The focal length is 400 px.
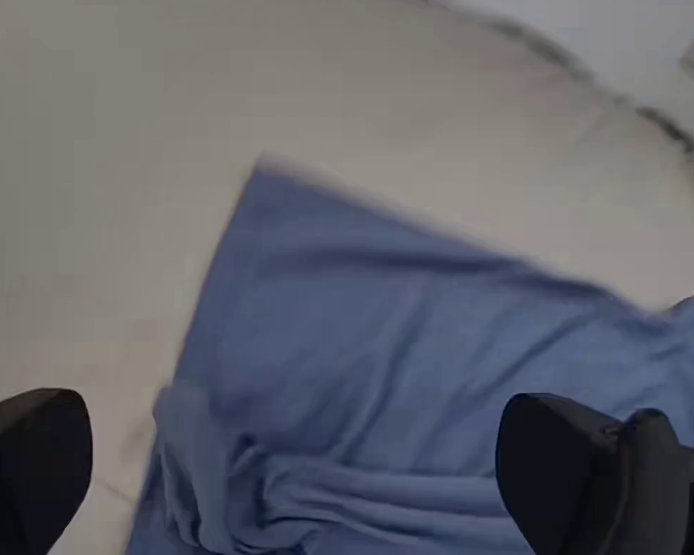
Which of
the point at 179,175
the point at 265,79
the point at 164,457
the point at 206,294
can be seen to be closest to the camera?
the point at 164,457

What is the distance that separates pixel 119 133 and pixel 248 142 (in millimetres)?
140

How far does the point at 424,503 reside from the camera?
240 millimetres

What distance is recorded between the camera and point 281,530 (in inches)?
8.15

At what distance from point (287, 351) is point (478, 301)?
190 mm

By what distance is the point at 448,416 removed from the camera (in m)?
0.285

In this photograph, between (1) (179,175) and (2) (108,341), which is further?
(1) (179,175)

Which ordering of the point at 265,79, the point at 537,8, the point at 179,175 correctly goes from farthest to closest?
the point at 537,8, the point at 265,79, the point at 179,175

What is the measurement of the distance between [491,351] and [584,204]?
1.282 ft

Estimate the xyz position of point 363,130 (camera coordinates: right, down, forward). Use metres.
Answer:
(0.023, -0.188, 0.488)

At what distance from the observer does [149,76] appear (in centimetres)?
42.2

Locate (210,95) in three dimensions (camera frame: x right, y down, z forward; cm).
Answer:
(-16.7, -22.1, 43.4)

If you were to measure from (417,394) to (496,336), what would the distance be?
106 millimetres

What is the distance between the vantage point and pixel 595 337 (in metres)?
0.389

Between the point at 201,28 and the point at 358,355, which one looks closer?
the point at 358,355

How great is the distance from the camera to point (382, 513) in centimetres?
22.8

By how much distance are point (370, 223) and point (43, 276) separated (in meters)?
0.291

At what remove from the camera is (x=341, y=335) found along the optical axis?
0.299 m

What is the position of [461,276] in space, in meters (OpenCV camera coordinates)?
(0.110, 0.001, 0.379)

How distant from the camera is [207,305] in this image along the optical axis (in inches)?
10.84

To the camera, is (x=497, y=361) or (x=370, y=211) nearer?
(x=497, y=361)

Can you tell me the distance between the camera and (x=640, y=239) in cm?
57.4

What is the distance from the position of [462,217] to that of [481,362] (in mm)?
179
